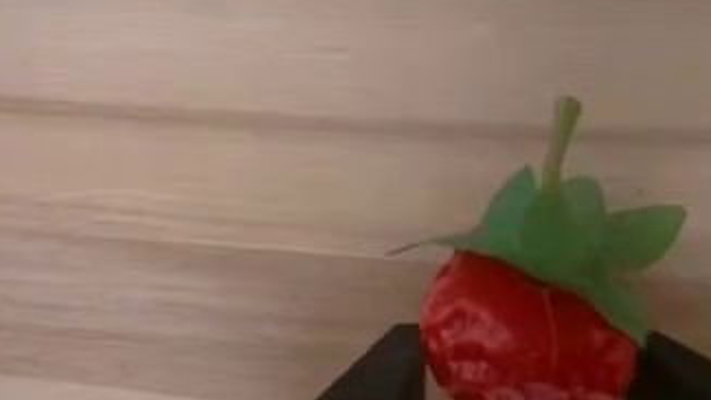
The distance separating the red toy strawberry located at <525, 343> and pixel <619, 141> is roughly 45 millimeters.
Between the red toy strawberry located at <525, 343> and pixel <466, 214>, the one more in the foreground is the red toy strawberry located at <525, 343>.
Pixel <591, 121> sits 118 millimeters from the camera.
The depth of pixel <608, 207> is 116 millimeters.
Pixel <176, 227> sits 138 millimeters from the camera.
Seen from the camera, pixel <619, 141> lies at a depth of 116 millimeters.
Pixel <312, 201> appears at a camera distance of 131 millimeters.
